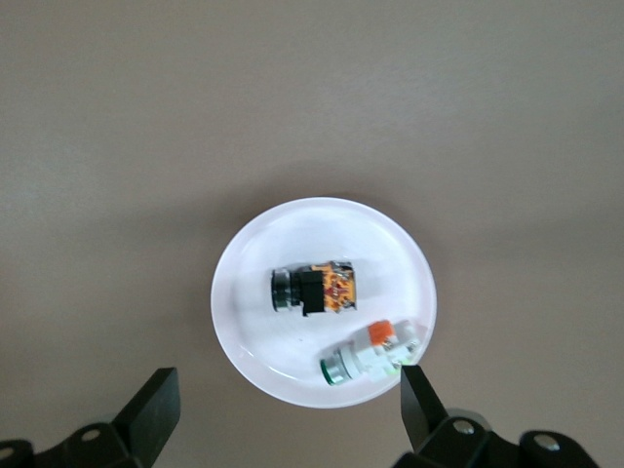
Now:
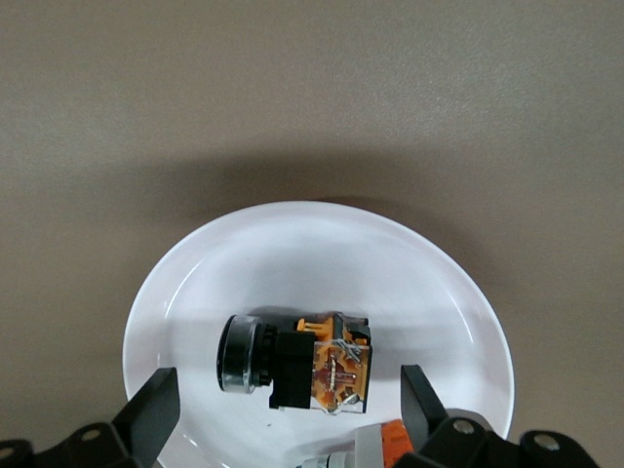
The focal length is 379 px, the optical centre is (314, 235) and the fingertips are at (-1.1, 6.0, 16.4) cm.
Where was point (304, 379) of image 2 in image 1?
[319, 295]
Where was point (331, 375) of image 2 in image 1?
[334, 291]
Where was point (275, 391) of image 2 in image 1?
[305, 305]
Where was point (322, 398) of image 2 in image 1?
[331, 305]
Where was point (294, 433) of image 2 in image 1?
[316, 342]
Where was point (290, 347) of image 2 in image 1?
[309, 278]
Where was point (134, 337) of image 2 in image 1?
[216, 292]
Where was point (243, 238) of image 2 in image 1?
[273, 225]
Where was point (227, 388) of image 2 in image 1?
[278, 309]
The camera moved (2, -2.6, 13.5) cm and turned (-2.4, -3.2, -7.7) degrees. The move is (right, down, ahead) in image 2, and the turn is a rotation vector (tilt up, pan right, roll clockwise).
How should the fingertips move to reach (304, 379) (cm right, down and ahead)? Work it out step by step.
Same point in image 1: (319, 295)
Lens distortion: small
Corrected for the turn = (319, 295) rotated by (2.4, 3.2, 7.7) degrees = (333, 281)
Disparity in y = 281 - 379 = -98 px
Pixels from centre = 281 - 235 = 46 px
Depth = (focal length * move down - pixels from centre * move ahead) / disparity = (379 * (-2.6) - 46 * 13.5) / (-98) = (-985.4 - 621) / (-98) = -1606.4 / (-98) = 16.4 cm
Right of the camera = (x - centre x) * depth / focal length = (304 - 314) * 16.4 / 379 = -0.4 cm
Down from the camera = (y - centre y) * depth / focal length = (379 - 235) * 16.4 / 379 = 6.2 cm
Offset = (right, down, depth) - fingertips = (-0.4, 6.2, 16.4) - (-1.1, 6.0, 16.4) = (0.7, 0.2, 0.0) cm
If I closed now, would that point be between the fingertips? yes
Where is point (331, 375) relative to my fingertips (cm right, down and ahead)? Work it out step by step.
Same point in image 1: (334, 291)
Lens distortion: small
Corrected for the turn = (334, 291) rotated by (2.4, 3.2, 7.7) degrees = (348, 279)
Disparity in y = 279 - 375 = -96 px
Pixels from centre = 279 - 235 = 44 px
Depth = (focal length * move down - pixels from centre * move ahead) / disparity = (379 * (-2.6) - 44 * 13.5) / (-96) = (-985.4 - 594) / (-96) = -1579.4 / (-96) = 16.5 cm
Right of the camera = (x - centre x) * depth / focal length = (331 - 314) * 16.5 / 379 = 0.7 cm
Down from the camera = (y - centre y) * depth / focal length = (375 - 235) * 16.5 / 379 = 6.1 cm
Offset = (right, down, depth) - fingertips = (0.7, 6.1, 16.5) - (-1.1, 6.0, 16.4) = (1.8, 0.1, 0.1) cm
If I closed now, would that point be between the fingertips? yes
